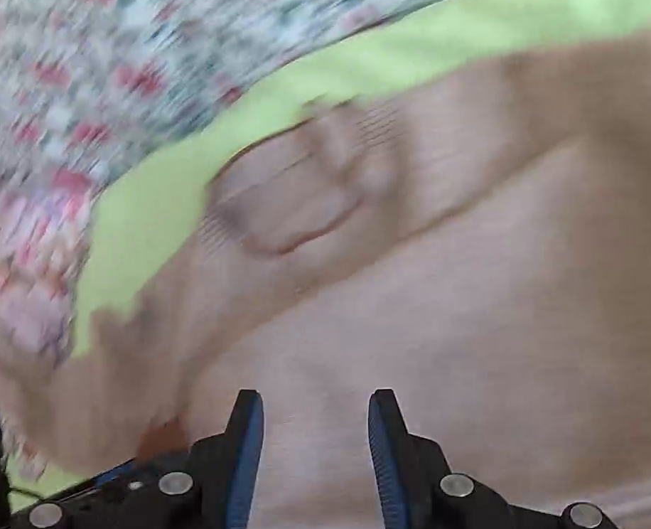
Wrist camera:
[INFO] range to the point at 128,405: 31.7 centimetres.
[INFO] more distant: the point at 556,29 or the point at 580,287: The point at 556,29.
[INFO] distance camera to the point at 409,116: 24.8 centimetres.
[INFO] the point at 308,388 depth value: 23.5 centimetres.
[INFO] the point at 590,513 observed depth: 6.2 centimetres.
